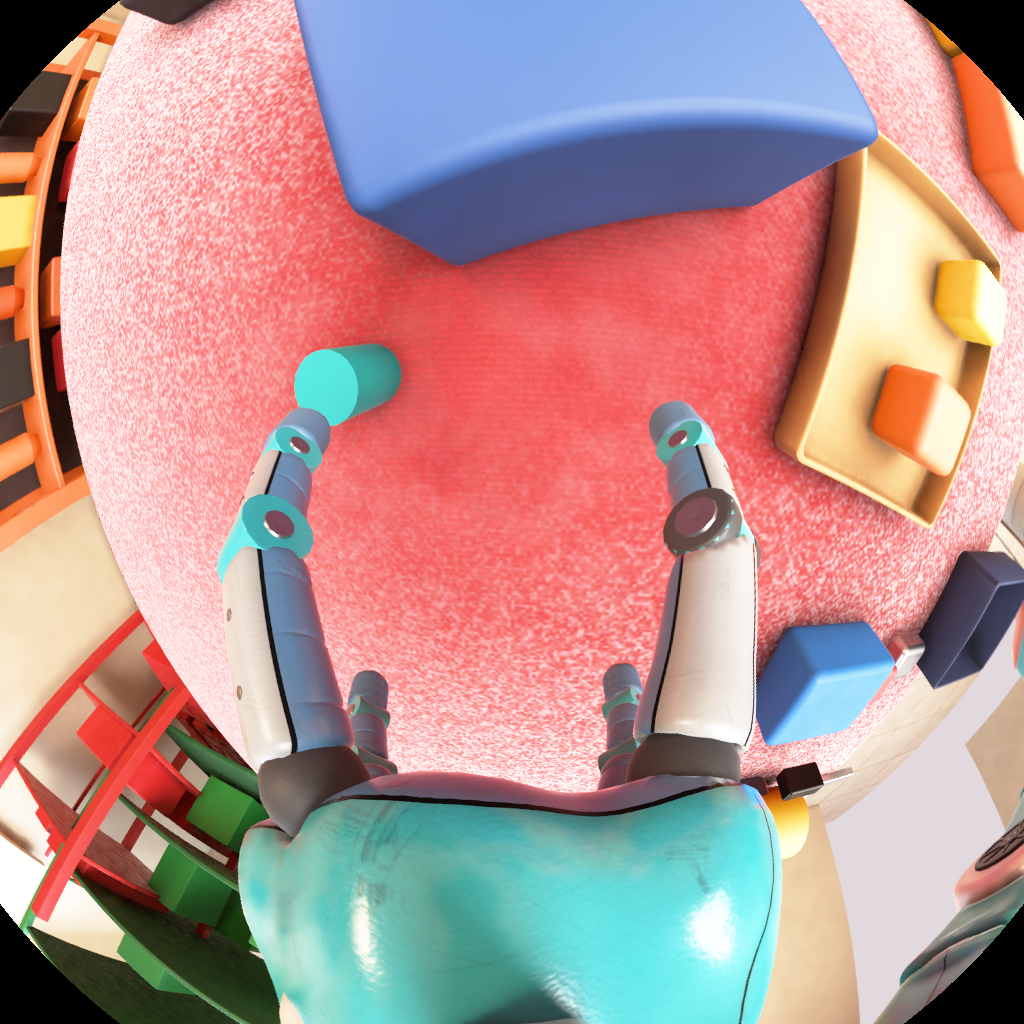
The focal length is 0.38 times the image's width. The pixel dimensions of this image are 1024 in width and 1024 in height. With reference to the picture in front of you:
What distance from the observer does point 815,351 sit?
147 mm

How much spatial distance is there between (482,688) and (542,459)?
0.203 metres

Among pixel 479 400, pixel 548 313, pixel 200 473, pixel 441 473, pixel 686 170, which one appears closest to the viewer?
pixel 686 170

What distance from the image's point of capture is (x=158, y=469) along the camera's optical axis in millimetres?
253

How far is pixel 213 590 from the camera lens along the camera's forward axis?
0.307 meters

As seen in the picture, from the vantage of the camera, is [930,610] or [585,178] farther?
[930,610]

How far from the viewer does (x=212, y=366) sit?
0.206m

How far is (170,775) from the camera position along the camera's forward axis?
993 mm

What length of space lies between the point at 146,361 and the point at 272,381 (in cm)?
16.3

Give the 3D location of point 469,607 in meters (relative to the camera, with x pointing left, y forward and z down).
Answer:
(0.030, 0.264, 0.066)

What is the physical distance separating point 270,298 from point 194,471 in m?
0.164

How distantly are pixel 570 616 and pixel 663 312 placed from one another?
0.197m

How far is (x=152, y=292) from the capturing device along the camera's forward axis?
181 millimetres

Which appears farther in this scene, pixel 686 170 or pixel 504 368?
pixel 504 368

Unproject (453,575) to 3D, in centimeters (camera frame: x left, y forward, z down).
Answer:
(3.9, 25.3, 4.2)

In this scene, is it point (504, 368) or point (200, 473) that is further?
point (200, 473)

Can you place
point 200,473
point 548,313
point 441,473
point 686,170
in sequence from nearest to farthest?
point 686,170, point 548,313, point 441,473, point 200,473

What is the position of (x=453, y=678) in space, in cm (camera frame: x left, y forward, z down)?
(4.9, 30.1, 13.9)

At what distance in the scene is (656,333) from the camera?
17.4 cm

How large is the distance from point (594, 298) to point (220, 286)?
9.62 inches

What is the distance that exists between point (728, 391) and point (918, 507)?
0.193 m

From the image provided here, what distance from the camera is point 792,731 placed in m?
0.213

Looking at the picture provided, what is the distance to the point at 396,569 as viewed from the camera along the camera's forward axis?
25.7 centimetres
